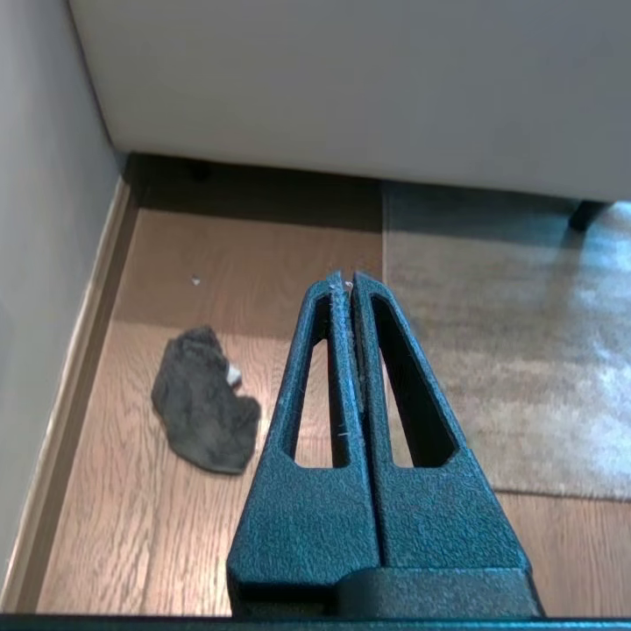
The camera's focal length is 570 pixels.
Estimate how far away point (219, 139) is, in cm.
75.0
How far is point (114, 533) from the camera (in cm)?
69.2
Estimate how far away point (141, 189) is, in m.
0.920
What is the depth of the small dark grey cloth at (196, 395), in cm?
73.5
